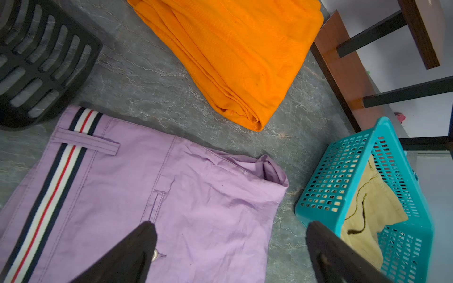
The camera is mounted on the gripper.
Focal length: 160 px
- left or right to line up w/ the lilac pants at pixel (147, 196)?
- Left, I think.
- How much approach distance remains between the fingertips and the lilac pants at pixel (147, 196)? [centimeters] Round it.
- 8cm more.
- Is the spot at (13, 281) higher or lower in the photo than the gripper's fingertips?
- The spot at (13, 281) is lower in the photo.
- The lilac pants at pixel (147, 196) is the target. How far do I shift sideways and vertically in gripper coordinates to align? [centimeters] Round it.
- It's 10cm left and 5cm down.
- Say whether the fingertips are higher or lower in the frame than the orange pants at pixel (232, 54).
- The fingertips are lower in the frame.
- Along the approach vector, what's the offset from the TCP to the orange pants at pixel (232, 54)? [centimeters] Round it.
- 21cm more.
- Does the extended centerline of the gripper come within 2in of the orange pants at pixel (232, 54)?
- No.
